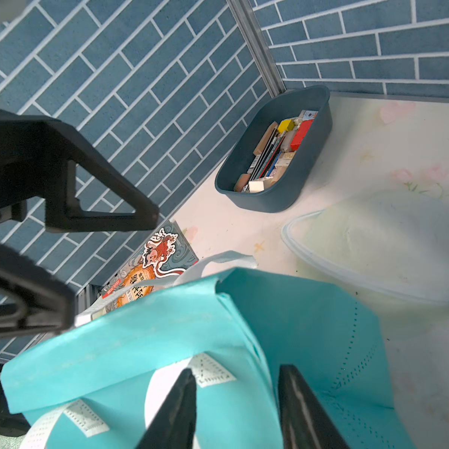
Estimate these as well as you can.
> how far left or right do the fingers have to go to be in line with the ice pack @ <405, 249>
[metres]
About 0.205 metres to the right, I think.
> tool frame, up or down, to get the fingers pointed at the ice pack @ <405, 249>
Shift down.
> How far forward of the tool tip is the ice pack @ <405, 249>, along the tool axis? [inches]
I'd say 7.9 inches.
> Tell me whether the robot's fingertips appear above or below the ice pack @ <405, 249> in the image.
The robot's fingertips appear below the ice pack @ <405, 249> in the image.
